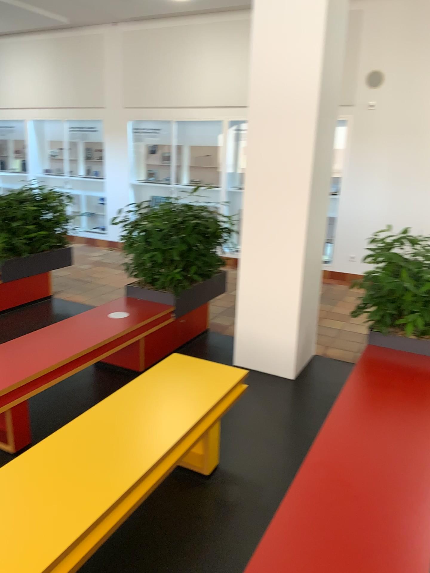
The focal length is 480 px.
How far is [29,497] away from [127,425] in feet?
1.80

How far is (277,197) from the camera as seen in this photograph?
11.0 ft

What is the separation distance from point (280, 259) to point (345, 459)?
1.73m

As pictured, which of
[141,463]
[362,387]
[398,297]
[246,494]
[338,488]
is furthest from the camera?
[398,297]

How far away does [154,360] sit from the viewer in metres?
3.79

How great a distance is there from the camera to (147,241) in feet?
12.4

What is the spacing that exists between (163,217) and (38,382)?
172 centimetres

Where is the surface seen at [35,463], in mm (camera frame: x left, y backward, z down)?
(697, -1863, 716)

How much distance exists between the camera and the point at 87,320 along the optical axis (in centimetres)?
346

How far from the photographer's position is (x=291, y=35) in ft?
10.1

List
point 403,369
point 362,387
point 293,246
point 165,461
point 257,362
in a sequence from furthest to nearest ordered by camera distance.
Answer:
point 257,362
point 293,246
point 403,369
point 362,387
point 165,461

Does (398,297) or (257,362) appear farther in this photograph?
(257,362)

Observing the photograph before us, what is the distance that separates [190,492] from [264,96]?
2.52m

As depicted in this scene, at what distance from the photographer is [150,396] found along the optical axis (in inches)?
94.3

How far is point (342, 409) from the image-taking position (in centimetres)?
235

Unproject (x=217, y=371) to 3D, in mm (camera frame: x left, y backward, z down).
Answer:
(-18, -2701, 518)

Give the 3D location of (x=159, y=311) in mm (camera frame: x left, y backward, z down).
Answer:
(438, -3793, 246)

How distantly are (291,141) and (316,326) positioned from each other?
2184 mm

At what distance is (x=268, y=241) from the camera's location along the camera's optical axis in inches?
136

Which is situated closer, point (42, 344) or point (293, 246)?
point (42, 344)

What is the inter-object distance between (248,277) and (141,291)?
3.20 ft

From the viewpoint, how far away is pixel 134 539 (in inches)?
81.5

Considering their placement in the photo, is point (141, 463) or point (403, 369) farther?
point (403, 369)
